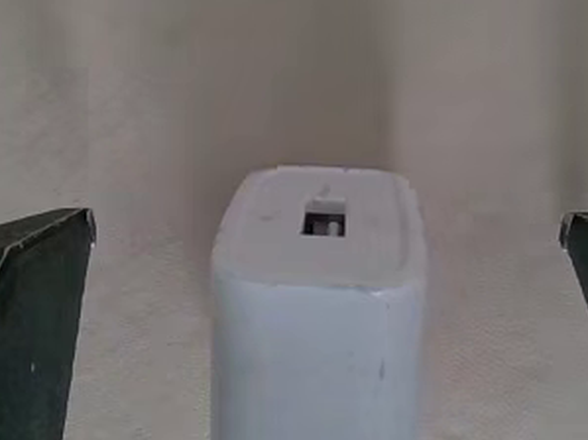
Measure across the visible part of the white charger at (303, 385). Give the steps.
True size ≈ 2.2 cm
Endpoints: (211, 385), (419, 385)
Size in pixels = 419 - 211 = 208 px
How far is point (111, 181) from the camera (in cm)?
11.9
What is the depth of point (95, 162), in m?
0.118
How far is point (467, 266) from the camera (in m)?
0.114
